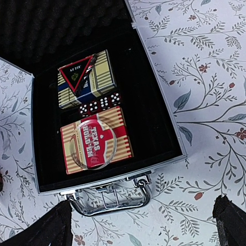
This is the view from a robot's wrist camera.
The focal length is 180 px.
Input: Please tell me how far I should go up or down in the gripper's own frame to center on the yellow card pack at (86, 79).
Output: It's 4.1 cm up.
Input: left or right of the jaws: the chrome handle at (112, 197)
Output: Should be left.
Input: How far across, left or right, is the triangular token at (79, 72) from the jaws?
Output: Roughly 8.8 cm left.
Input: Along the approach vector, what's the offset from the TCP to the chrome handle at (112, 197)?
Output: 8.7 cm ahead.
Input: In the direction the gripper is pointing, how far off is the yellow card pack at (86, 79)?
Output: Roughly 17.7 cm.
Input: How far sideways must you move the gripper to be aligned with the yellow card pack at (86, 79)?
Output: 7.8 cm left or so.
